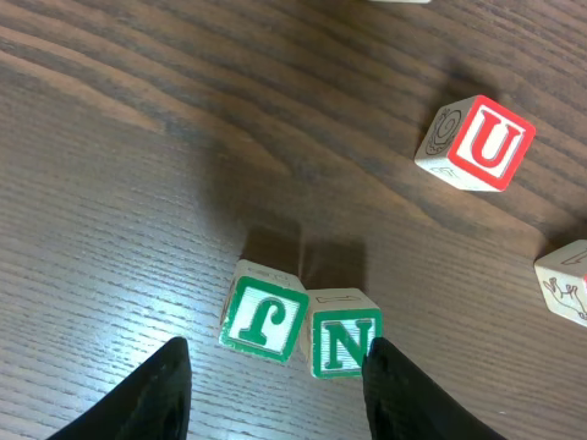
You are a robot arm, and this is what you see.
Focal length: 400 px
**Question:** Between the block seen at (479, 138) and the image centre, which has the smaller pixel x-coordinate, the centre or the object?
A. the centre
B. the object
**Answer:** A. the centre

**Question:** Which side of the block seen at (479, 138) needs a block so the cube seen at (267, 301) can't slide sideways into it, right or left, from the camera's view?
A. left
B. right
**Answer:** A. left

